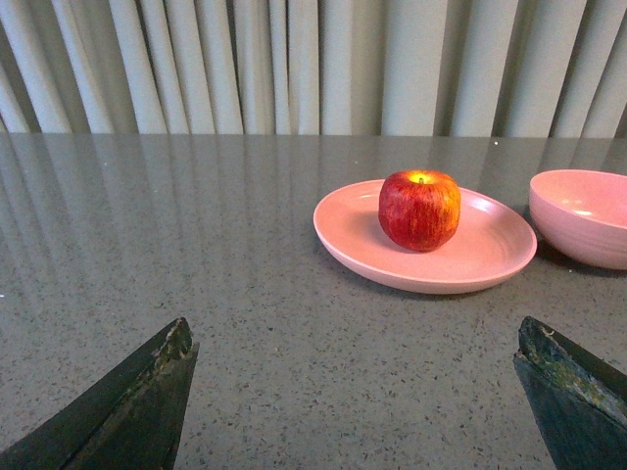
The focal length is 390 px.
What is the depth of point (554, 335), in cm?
8.8
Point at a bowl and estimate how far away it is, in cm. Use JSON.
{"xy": [598, 240], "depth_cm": 29.8}
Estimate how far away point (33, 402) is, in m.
0.218
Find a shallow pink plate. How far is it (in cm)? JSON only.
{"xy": [493, 244], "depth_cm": 35.6}
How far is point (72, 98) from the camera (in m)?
0.712
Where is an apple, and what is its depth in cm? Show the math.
Pixel: (418, 200)
Edges: (378, 207), (459, 212)
Size in the image = sqrt((459 - 378)^2 + (212 - 207)^2) = 81 px
Real size: about 6.7 cm
Depth = focal length * real size / size in the image = 390 * 6.7 / 81 = 32.3 cm
